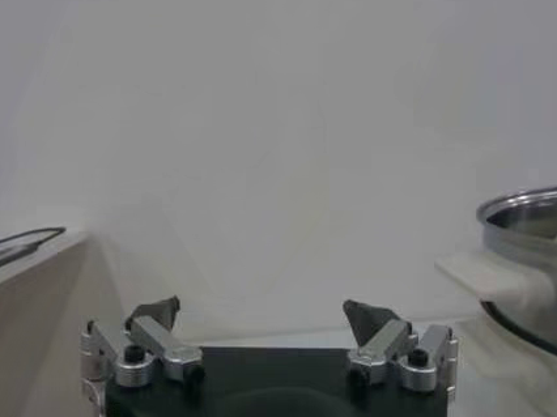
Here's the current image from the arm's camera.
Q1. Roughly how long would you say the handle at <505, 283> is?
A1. About 8.6 cm.

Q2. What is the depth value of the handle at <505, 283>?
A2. That's 28.7 cm.

